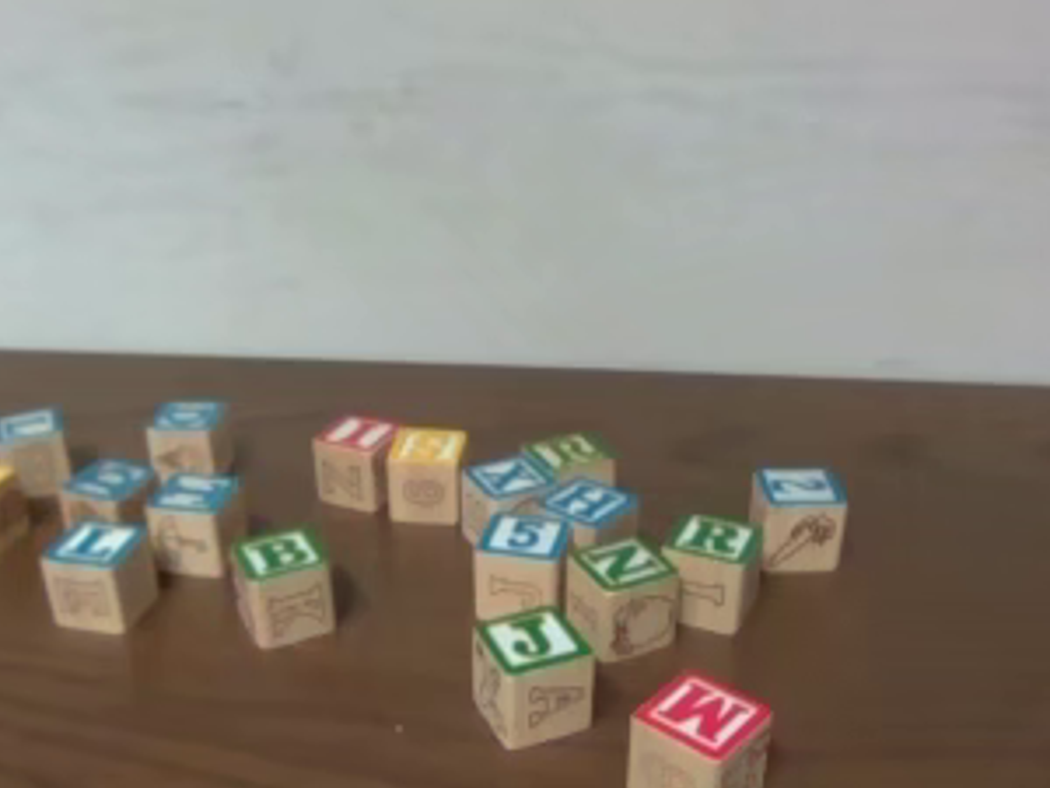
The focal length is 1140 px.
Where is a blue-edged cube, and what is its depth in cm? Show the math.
Pixel: (103, 586)
Edge pixels: (99, 523), (99, 632)
Apparent size = 632 − 523 = 109 px
Physical size ≈ 4.1 cm
Distance from the camera = focal length × physical size / apparent size = 1140 × 4.1 / 109 = 42.9 cm
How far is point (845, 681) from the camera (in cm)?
38.1
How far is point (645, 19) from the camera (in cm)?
52.7
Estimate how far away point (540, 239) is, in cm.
58.9
